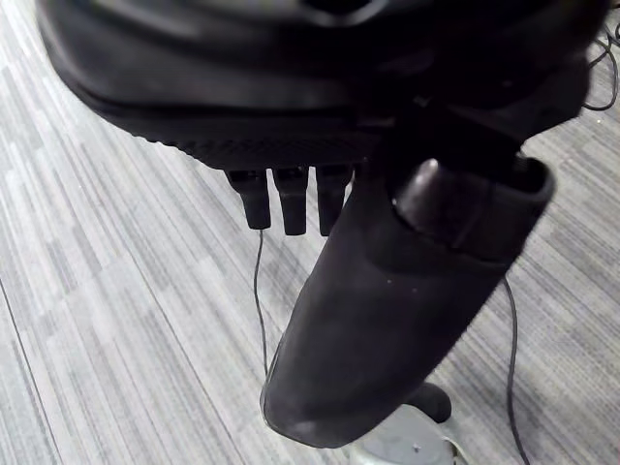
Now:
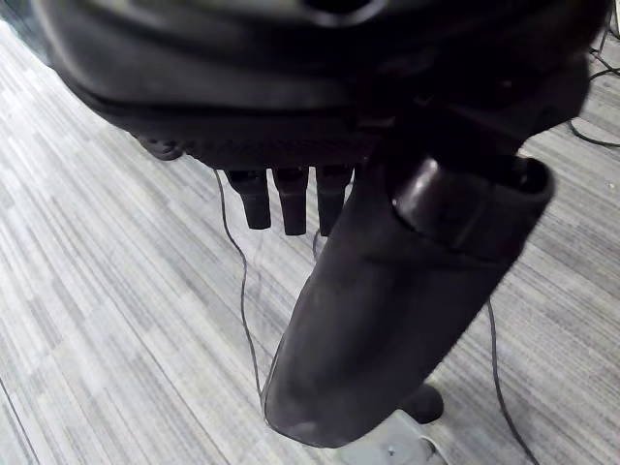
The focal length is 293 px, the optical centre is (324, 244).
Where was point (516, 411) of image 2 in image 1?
[525, 427]
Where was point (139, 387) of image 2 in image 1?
[148, 343]
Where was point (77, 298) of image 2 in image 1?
[96, 248]
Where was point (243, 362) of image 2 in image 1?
[253, 335]
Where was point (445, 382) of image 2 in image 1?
[456, 387]
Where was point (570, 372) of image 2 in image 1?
[586, 397]
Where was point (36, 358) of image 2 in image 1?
[49, 301]
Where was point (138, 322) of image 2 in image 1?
[153, 280]
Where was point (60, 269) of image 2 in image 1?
[82, 217]
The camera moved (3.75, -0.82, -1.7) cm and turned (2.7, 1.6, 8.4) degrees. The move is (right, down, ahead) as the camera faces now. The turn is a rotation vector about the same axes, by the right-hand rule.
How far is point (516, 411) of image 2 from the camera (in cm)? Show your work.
In image 1: (525, 427)
Lens distortion: small
With the camera's turn undone = (525, 427) rotated by (-2.7, -1.6, -8.4) degrees = (544, 411)
Shift in x = 544 − 516 = 28 px
Pixels from centre = 544 − 324 = 220 px
Depth = (focal length × move right − pixels from centre × move ahead) / shift = (293 × 3.75 − 220 × (-1.7)) / 28 = (1098.75 − (-374)) / 28 = 1472.75 / 28 = 52.6 cm
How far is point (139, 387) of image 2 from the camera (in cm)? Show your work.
In image 1: (148, 343)
Lens distortion: small
With the camera's turn undone = (148, 343) rotated by (-2.7, -1.6, -8.4) degrees = (151, 387)
Shift in x = 151 − 139 = 12 px
Pixels from centre = 151 − 324 = -173 px
Depth = (focal length × move right − pixels from centre × move ahead) / shift = (293 × 3.75 − (-173) × (-1.7)) / 12 = (1098.75 − 294.1) / 12 = 804.65 / 12 = 67.1 cm
